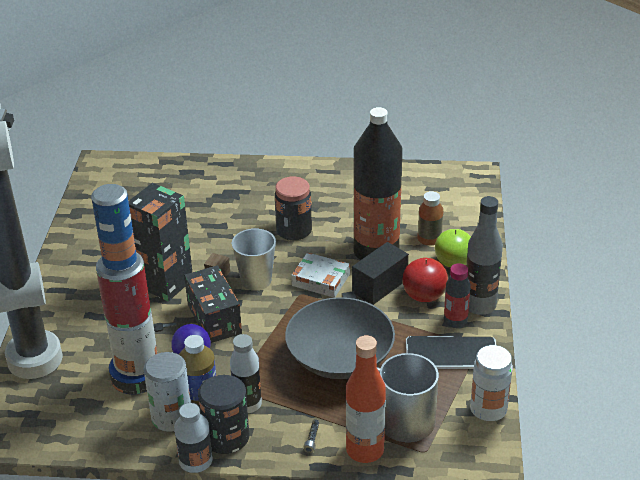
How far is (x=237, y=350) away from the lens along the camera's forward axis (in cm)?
182.1

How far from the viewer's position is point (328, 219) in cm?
229.9

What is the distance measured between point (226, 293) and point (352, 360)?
0.249m

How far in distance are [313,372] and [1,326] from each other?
1679mm

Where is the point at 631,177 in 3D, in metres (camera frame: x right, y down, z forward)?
(1.034, -0.207, 3.848)

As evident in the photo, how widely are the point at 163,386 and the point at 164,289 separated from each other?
334mm

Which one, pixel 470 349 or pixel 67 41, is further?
pixel 67 41

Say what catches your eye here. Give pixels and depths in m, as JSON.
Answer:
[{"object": "jar", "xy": [293, 208], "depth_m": 2.192}, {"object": "phone", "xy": [449, 349], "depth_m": 1.993}]

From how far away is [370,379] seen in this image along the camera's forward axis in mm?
1714

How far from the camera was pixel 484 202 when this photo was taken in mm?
1952

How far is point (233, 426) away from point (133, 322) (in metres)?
0.231

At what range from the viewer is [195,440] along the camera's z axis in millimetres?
1759

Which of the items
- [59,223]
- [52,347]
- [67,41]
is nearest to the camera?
[52,347]

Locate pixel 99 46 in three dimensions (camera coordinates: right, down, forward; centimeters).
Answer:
(-85.6, -75.2, 450.2)

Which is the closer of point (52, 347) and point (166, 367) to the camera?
point (166, 367)

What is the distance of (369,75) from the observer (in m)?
4.385

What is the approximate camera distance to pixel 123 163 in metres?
2.462

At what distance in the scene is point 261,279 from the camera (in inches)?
83.38
